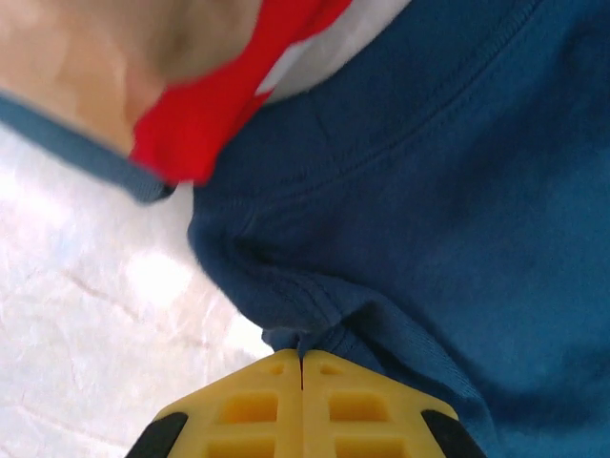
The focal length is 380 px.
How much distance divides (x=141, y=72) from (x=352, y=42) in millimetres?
58

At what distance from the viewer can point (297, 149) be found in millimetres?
96

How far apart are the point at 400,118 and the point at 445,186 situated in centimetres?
2.1

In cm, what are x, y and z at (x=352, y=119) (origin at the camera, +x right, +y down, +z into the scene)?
(1.3, -2.8, 9.4)

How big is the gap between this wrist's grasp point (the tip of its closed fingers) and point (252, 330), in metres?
0.026

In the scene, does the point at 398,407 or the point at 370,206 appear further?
the point at 370,206

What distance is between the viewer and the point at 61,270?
4.36 inches

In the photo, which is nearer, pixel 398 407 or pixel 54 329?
pixel 398 407

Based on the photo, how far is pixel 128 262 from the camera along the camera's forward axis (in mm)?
109

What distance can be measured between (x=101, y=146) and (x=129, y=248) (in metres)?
0.042

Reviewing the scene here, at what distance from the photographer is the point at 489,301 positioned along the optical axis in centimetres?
10.0

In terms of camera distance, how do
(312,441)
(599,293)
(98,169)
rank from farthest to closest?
(599,293) > (98,169) > (312,441)

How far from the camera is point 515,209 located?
0.095 meters

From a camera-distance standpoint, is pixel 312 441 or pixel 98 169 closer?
pixel 312 441

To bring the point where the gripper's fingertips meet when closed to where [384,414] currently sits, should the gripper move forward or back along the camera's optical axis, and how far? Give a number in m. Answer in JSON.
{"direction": "back", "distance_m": 0.026}

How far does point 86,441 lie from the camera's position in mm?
128

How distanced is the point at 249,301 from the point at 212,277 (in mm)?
13

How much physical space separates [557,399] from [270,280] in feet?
0.299

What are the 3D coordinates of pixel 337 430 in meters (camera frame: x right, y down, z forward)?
(0.006, 0.031, 0.058)

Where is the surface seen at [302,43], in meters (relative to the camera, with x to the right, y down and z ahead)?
(0.001, -0.031, 0.063)

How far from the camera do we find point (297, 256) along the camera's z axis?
3.93 inches

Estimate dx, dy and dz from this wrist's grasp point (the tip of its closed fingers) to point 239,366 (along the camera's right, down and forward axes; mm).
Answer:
(-19, 7, 24)

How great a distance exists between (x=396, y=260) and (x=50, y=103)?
0.081 meters

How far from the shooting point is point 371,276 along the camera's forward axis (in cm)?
10.0

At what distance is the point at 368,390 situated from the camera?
7.0 cm

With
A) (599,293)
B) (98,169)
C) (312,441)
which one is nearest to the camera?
(312,441)

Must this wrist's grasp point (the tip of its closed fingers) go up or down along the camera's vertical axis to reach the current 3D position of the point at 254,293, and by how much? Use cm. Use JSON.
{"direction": "up", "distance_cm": 1.9}
